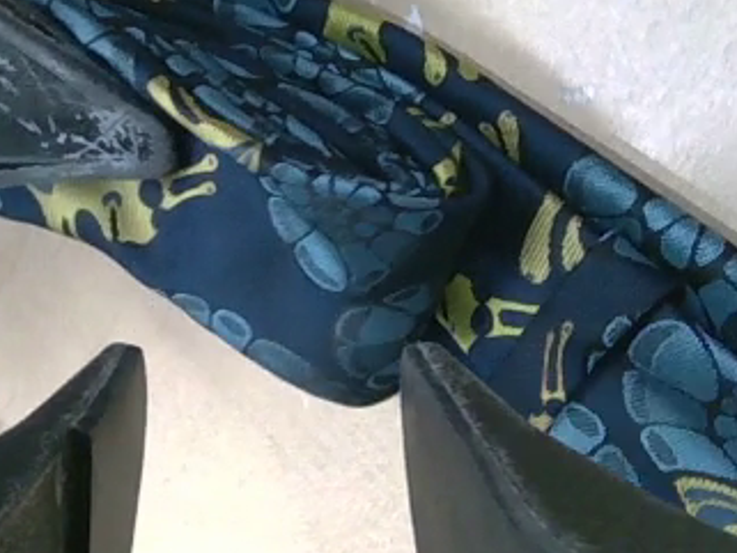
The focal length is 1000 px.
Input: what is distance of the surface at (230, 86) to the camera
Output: Approximately 17.1 centimeters.
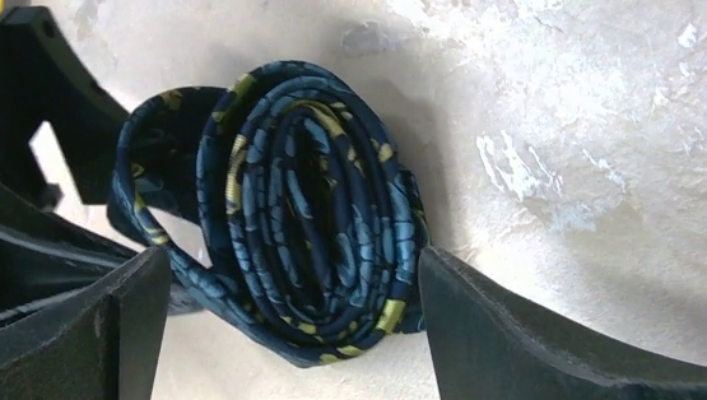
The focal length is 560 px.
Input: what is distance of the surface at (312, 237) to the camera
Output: Approximately 19.6 centimeters.
